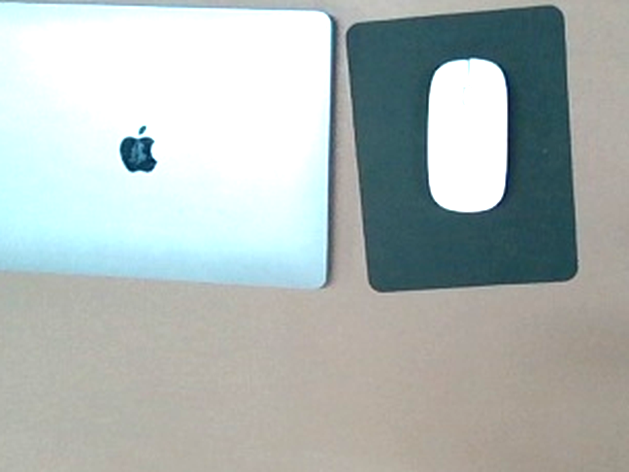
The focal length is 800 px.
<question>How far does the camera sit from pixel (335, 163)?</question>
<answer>62.7 cm.</answer>
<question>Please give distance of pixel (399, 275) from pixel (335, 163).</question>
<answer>10.1 cm.</answer>
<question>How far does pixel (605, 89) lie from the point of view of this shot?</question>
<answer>57.3 cm.</answer>
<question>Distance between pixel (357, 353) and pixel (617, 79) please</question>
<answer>29.5 cm.</answer>
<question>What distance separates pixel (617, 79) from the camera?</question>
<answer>56.9 cm.</answer>
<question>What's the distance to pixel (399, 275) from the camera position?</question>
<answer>63.1 cm.</answer>
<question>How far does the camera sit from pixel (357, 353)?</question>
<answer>64.9 cm.</answer>
